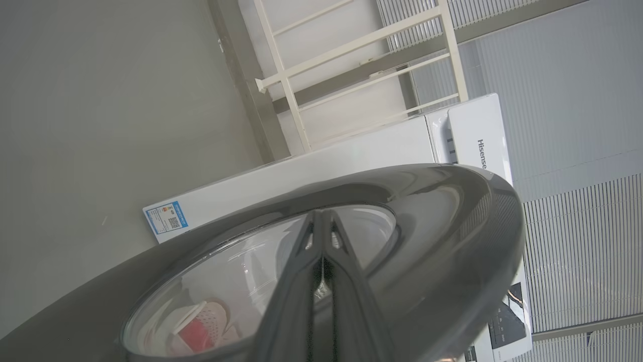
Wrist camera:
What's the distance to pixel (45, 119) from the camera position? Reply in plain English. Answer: Looks like 461 mm.
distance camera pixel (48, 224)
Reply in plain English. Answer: About 438 mm.
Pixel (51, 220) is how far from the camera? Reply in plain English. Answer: Somewhere near 445 mm.
